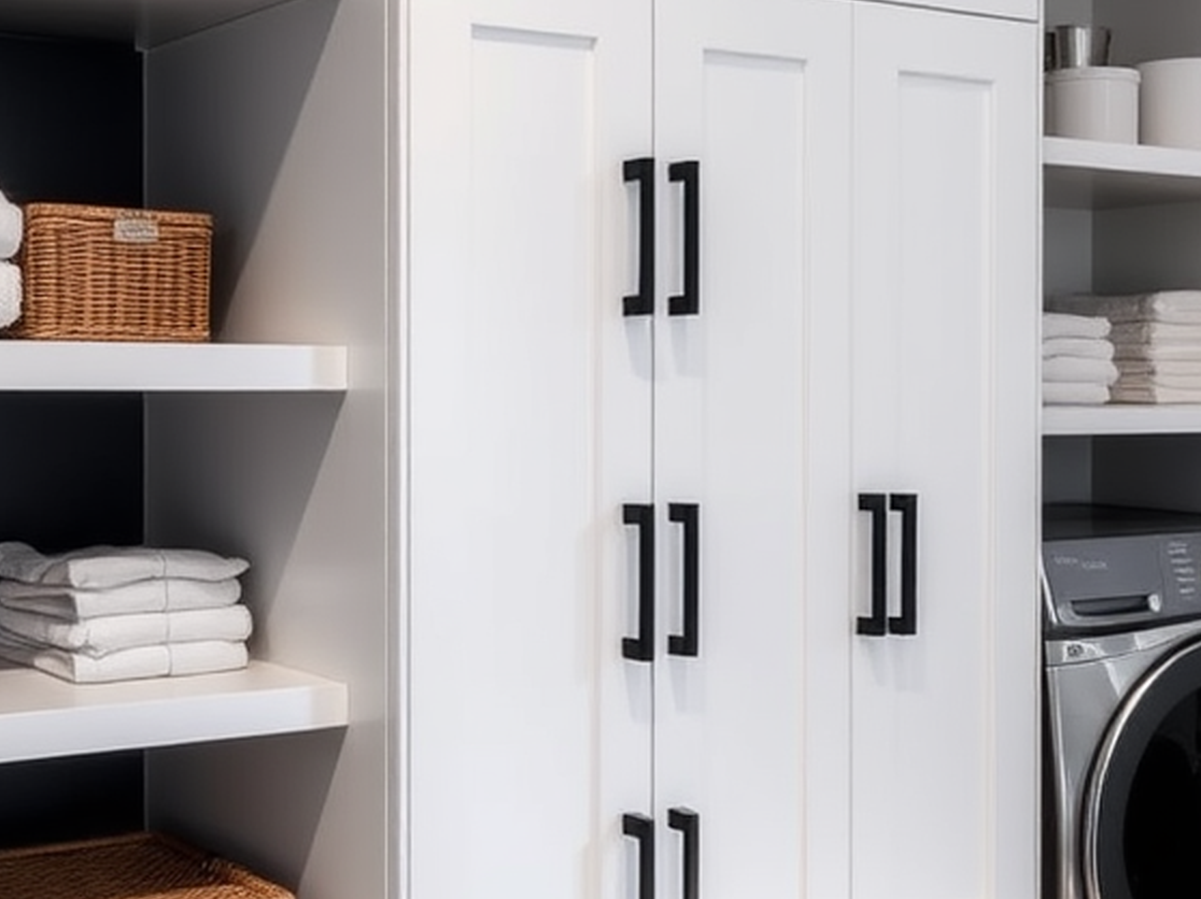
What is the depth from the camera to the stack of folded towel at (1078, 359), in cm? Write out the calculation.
Edge pixels: (1077, 313), (1077, 406)
Real size across the view: about 12.8 cm
Apparent size = 406 - 313 = 93 px
Focal length: about 1960 px
Depth = focal length * real size / apparent size = 1960 * 12.8 / 93 = 269.8 cm
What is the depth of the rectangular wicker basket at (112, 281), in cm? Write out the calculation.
Edge pixels: (20, 272), (212, 272)
Real size across the view: about 18.3 cm
Apparent size = 212 - 20 = 192 px
Depth = focal length * real size / apparent size = 1960 * 18.3 / 192 = 186.8 cm
